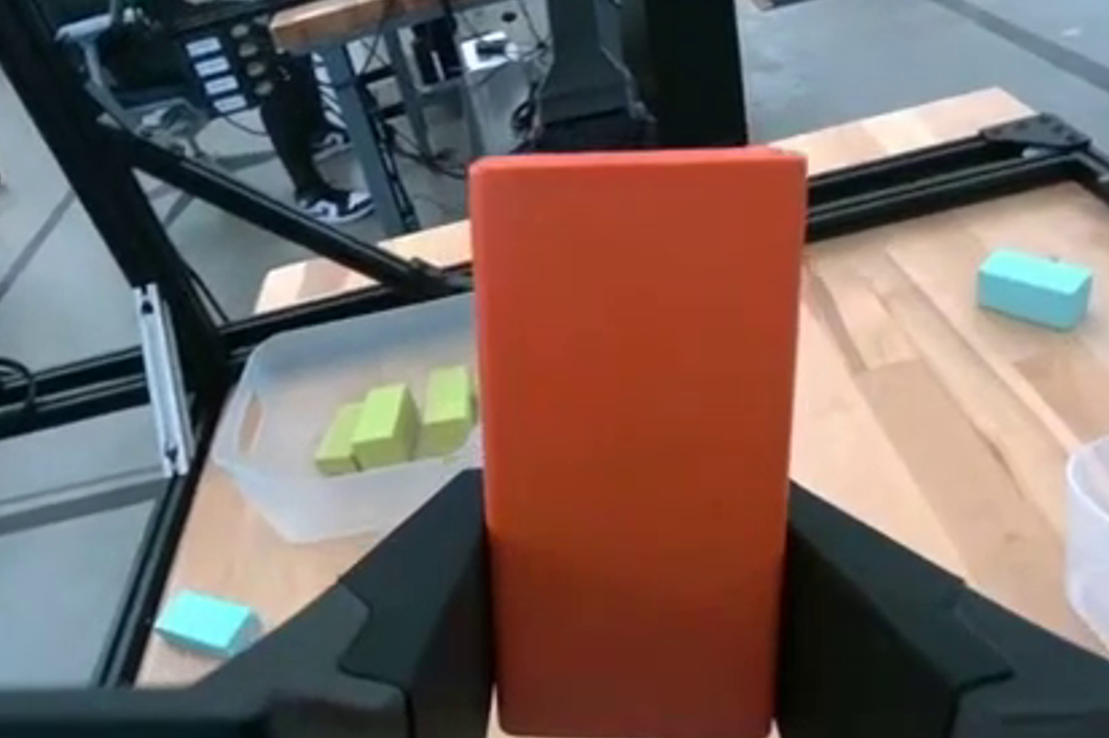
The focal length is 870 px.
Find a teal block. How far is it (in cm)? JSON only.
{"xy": [1032, 288], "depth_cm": 55.1}
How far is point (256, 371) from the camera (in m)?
0.616
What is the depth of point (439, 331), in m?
0.622
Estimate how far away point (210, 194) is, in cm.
64.0
